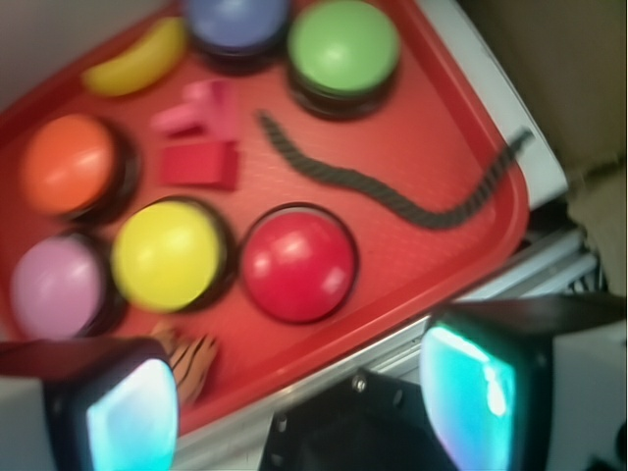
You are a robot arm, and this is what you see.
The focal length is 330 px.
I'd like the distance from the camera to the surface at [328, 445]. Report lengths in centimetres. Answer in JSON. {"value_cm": 20}
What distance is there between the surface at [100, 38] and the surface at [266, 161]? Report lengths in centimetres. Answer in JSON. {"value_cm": 15}
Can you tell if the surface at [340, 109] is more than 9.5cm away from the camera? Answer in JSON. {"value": true}
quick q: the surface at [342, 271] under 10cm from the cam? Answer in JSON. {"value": false}
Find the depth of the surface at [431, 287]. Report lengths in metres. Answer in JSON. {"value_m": 0.22}
